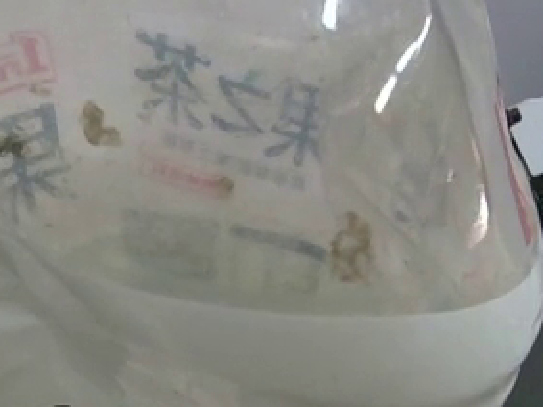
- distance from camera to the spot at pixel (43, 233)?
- 6.7 cm
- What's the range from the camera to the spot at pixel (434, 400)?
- 7.0 cm
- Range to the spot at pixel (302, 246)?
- 6.5 cm
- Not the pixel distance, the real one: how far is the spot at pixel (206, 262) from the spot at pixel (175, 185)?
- 0.7 cm
